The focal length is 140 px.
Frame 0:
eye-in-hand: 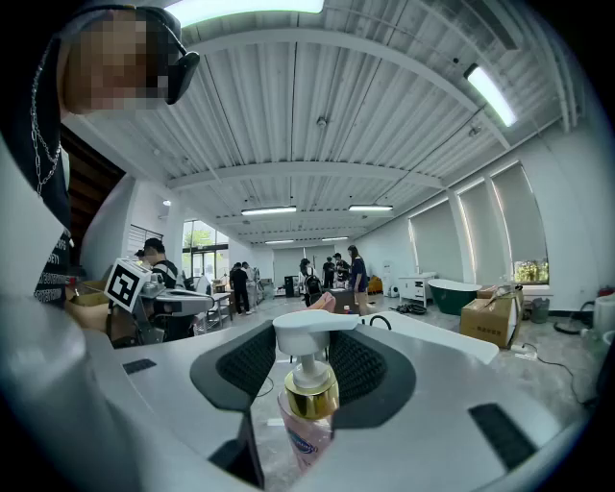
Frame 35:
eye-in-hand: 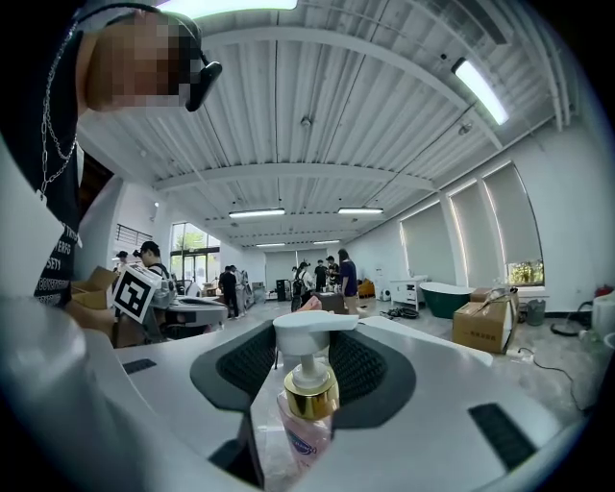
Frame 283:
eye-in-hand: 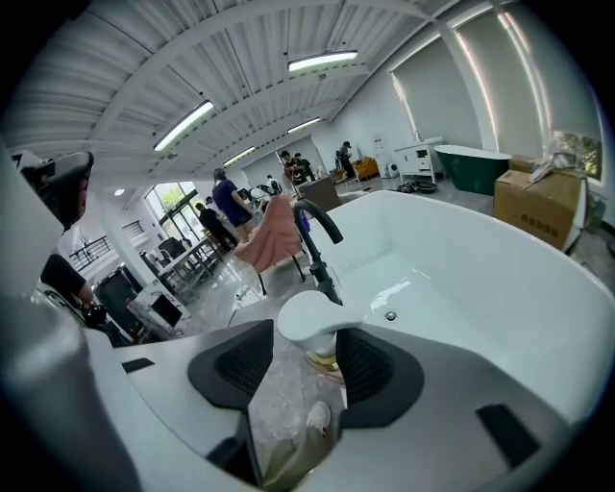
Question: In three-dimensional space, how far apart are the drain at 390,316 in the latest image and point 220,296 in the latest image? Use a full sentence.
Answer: Measured in 3D, the distance from the drain at 390,316 in the latest image to point 220,296 in the latest image is 214 centimeters.

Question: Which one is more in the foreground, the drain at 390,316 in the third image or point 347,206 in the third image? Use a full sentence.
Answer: Comparing how far the drain at 390,316 in the third image and point 347,206 in the third image are from the camera, the nearer is the drain at 390,316 in the third image.

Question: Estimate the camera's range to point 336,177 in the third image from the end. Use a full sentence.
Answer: Point 336,177 in the third image from the end has a depth from the camera of 252 centimeters.

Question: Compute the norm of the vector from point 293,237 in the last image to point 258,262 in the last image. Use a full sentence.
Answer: In the real scene, point 293,237 in the last image and point 258,262 in the last image are separated by 44 centimeters, point to point.

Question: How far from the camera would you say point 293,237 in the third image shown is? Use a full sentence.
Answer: In camera coordinates, point 293,237 in the third image shown has a depth of 141 centimeters.

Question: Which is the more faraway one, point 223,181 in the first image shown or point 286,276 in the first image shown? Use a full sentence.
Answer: For point 223,181 in the first image shown versus point 286,276 in the first image shown, the deeper object is point 286,276 in the first image shown.

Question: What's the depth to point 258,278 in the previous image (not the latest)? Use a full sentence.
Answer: In camera coordinates, point 258,278 in the previous image (not the latest) has a depth of 547 centimeters.

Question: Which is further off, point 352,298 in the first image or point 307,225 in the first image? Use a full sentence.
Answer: Between point 307,225 in the first image and point 352,298 in the first image, the one that lies farther from the camera is point 307,225 in the first image.

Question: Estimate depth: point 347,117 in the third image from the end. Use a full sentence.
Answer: The camera is separated from point 347,117 in the third image from the end by 130 centimeters.

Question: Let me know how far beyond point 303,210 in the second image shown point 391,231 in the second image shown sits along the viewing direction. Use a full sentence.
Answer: Taking point 303,210 in the second image shown as the reference, point 391,231 in the second image shown is farther away by 61 centimeters.

